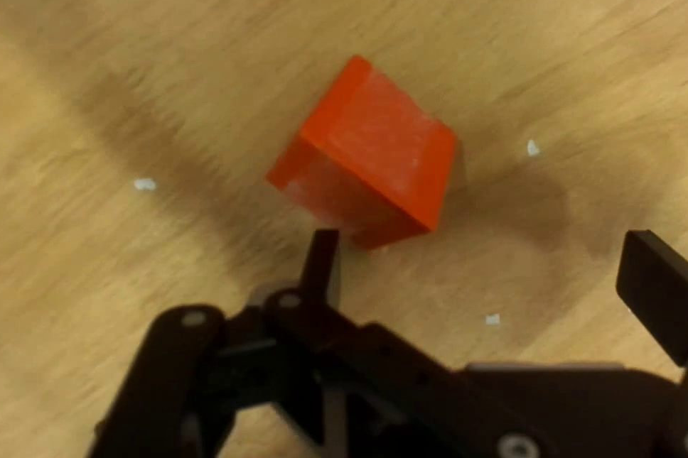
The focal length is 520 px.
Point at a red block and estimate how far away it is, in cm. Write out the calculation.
Pixel: (362, 167)
Edge pixels: (310, 116), (440, 210)
Apparent size = sqrt((440 - 310)^2 + (210 - 116)^2) = 160 px
Actual size: about 4.1 cm
Depth = focal length * actual size / apparent size = 520 * 4.1 / 160 = 13.3 cm
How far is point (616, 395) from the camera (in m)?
0.089
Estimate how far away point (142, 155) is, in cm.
15.4
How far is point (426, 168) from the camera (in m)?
0.142
